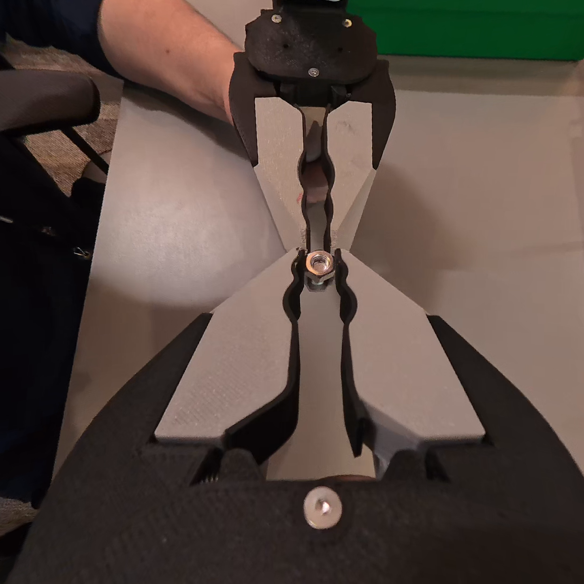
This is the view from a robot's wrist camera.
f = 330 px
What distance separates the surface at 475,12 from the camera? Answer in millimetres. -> 282 mm
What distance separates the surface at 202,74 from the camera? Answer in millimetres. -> 278 mm
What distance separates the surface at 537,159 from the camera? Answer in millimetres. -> 298 mm
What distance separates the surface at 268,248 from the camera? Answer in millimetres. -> 297 mm
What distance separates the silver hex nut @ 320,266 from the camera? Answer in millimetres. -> 144 mm
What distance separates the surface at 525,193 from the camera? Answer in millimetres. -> 291 mm
